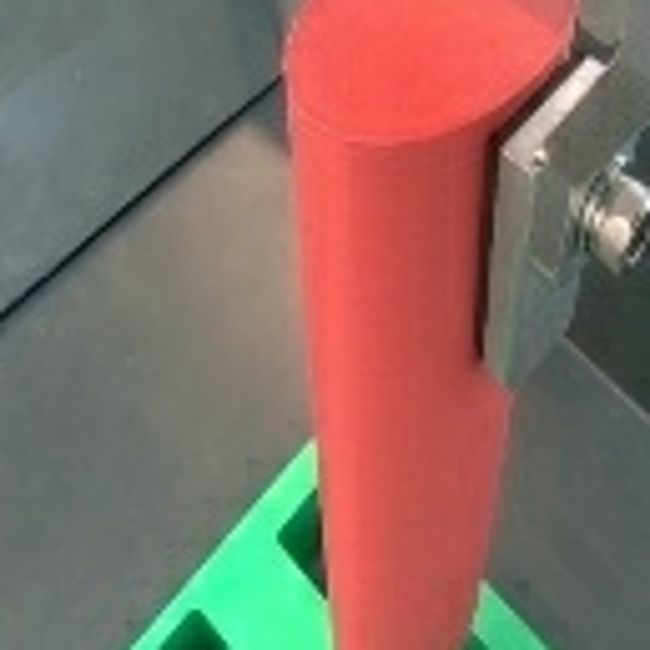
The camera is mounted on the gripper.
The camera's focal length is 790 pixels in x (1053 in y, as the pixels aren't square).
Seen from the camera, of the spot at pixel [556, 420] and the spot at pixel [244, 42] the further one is the spot at pixel [244, 42].
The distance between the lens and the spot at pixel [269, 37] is 0.600 metres.
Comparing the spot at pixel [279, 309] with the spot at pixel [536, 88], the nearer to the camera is the spot at pixel [536, 88].
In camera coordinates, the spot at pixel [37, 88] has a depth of 0.495 metres.
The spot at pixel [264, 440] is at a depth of 0.462 metres.
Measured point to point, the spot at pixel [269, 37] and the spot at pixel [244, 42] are 0.023 metres apart.
